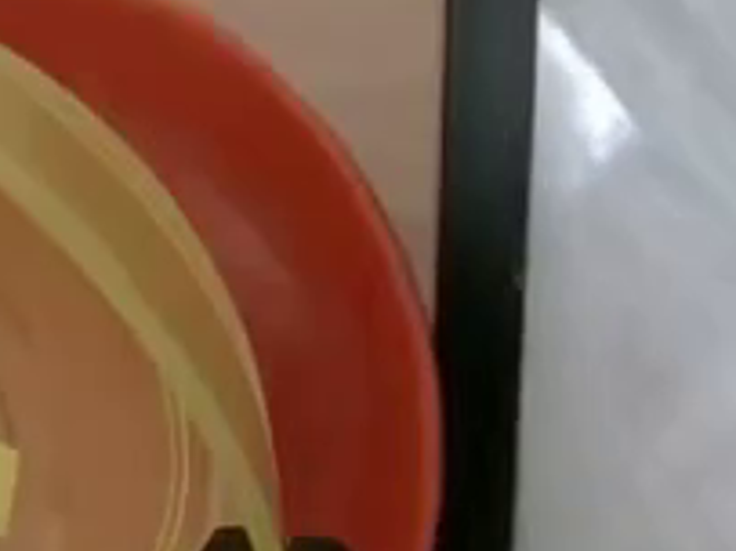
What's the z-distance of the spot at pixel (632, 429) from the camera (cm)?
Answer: 33.8
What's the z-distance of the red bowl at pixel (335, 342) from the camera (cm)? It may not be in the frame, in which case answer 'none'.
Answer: 16.2
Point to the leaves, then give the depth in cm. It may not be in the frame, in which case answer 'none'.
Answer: none
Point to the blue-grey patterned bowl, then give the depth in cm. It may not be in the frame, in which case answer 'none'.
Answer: none
